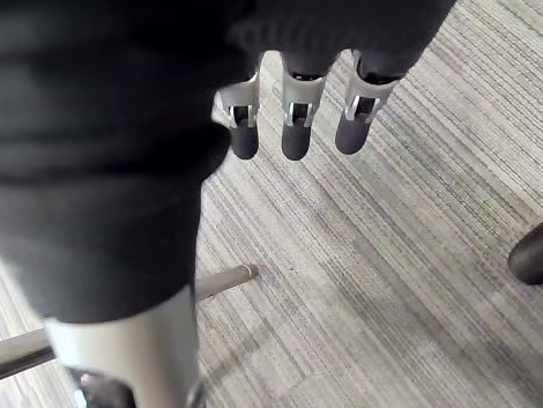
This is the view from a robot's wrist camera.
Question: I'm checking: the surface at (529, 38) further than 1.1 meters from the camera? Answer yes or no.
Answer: No.

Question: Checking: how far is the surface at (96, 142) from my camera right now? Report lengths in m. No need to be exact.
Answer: About 0.05 meters.

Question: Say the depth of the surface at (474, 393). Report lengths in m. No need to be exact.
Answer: About 0.55 meters.

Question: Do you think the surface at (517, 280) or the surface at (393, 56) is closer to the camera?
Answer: The surface at (393, 56).

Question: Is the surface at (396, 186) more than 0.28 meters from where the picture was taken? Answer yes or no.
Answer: Yes.

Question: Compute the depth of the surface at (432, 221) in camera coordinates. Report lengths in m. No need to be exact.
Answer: About 0.57 meters.

